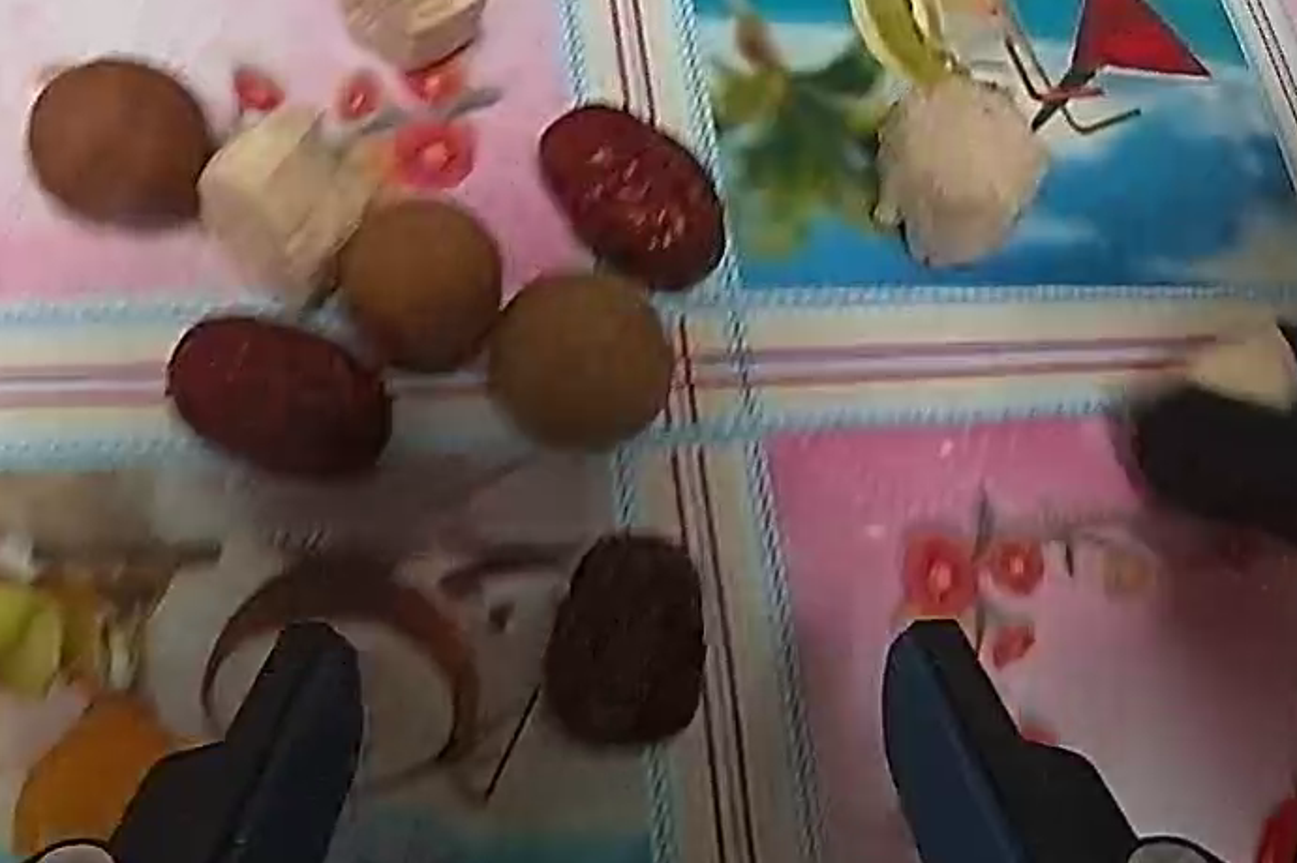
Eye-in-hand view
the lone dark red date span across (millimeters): 19
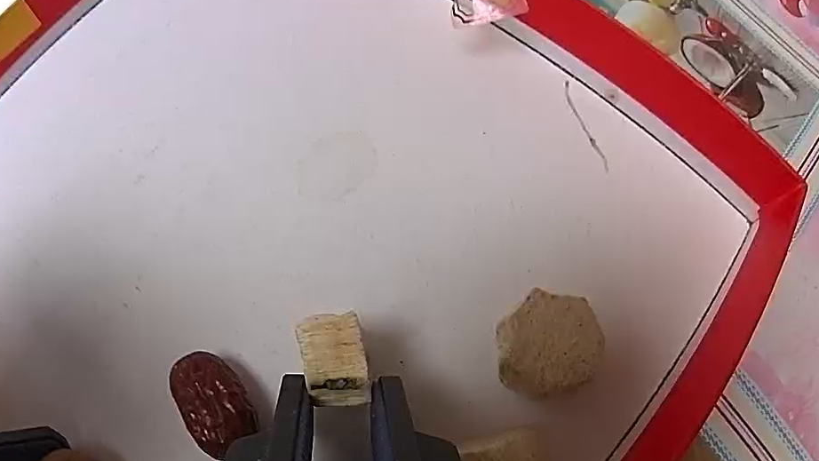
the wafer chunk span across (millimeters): 14
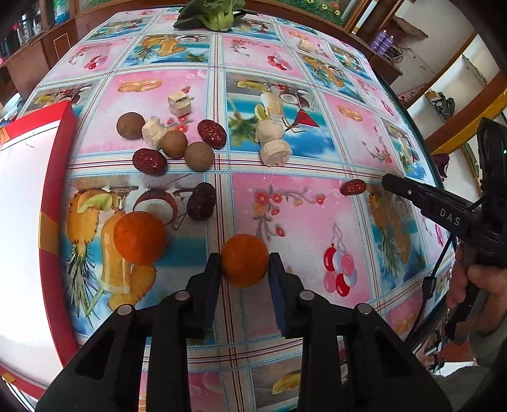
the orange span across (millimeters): 28
